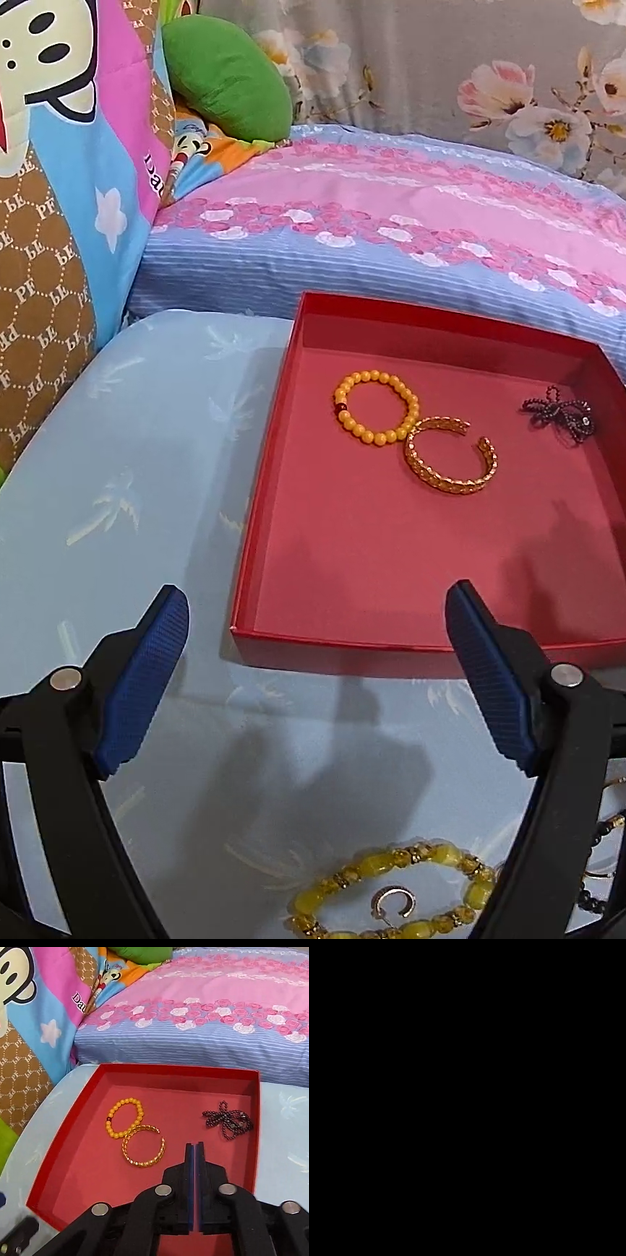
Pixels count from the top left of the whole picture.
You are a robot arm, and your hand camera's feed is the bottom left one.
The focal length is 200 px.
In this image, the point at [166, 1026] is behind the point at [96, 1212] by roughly 29 cm.
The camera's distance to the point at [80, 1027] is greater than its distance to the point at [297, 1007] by 15 cm.
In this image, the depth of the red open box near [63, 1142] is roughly 26 cm.
